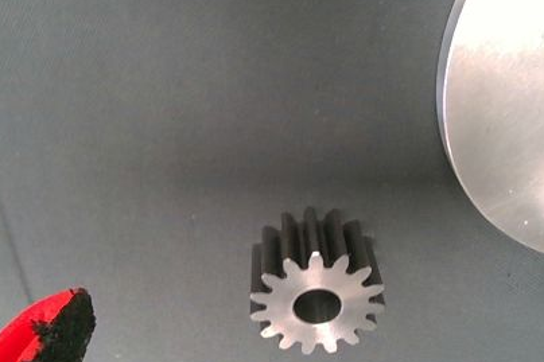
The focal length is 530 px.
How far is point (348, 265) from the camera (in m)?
0.15
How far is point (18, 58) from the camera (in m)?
0.14
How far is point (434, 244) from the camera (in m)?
0.18
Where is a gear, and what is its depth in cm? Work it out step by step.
Location: (315, 277)
Edges: (252, 281), (381, 281)
Span in the image = 381 − 252 = 129 px
True span ≈ 3.9 cm
Depth = focal length × true span ÷ span in the image = 530 × 3.9 ÷ 129 = 16.0 cm
